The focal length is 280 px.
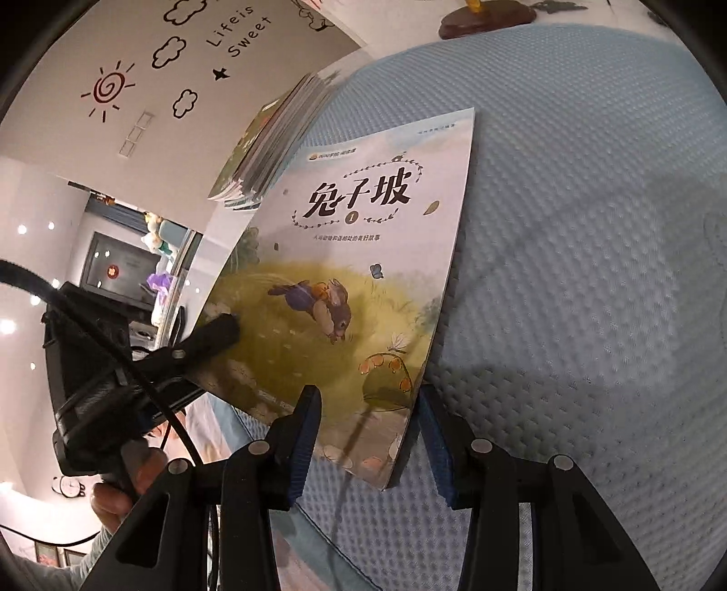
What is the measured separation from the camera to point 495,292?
0.350 ft

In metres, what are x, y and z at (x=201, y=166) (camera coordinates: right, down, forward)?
(-0.846, -0.800, 1.088)

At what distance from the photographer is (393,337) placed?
0.423 feet

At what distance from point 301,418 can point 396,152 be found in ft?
0.572

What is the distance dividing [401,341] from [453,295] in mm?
31

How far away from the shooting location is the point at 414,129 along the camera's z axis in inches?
6.46

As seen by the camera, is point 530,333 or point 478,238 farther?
point 478,238

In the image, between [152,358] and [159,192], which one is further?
[159,192]

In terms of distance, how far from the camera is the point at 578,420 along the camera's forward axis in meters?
0.074

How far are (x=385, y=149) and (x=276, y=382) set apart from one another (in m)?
0.173

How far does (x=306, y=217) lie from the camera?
0.638ft

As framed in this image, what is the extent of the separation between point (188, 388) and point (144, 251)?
13.839 feet

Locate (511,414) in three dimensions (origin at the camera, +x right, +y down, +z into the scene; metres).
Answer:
(0.054, 0.034, 0.091)

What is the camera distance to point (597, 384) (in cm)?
7.2

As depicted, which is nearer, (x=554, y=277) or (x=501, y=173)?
(x=554, y=277)

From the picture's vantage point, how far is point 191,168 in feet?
3.479

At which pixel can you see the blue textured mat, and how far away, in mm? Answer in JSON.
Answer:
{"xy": [590, 272], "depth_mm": 80}

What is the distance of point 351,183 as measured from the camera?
0.606ft
